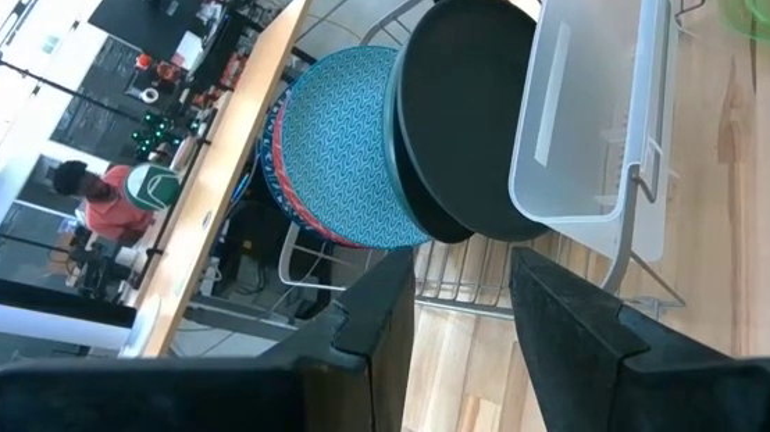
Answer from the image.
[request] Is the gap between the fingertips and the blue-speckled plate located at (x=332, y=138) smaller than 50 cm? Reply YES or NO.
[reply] YES
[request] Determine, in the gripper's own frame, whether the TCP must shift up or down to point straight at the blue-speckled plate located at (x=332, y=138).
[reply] down
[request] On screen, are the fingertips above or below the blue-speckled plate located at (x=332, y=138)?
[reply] below
